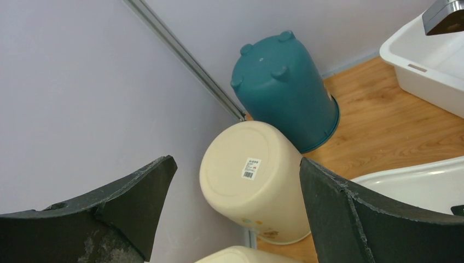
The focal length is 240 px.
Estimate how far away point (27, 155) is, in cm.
30.4
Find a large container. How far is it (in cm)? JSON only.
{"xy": [285, 98], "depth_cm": 53.9}
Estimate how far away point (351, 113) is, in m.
0.670
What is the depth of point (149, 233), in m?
0.113
